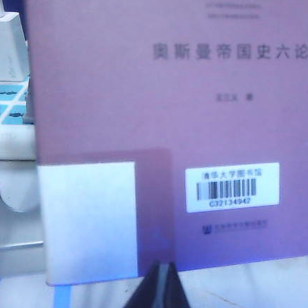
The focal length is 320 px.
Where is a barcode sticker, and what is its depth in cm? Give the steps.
Location: (232, 188)
Opposite edges: (186, 190), (278, 184)
Size in the image = sqrt((278 - 186)^2 + (190 - 184)^2) = 92 px
True size: about 4.1 cm
Depth = focal length * true size / size in the image = 320 * 4.1 / 92 = 14.3 cm
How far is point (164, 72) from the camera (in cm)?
12.2
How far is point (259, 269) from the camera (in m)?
0.244
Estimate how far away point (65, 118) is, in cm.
11.9
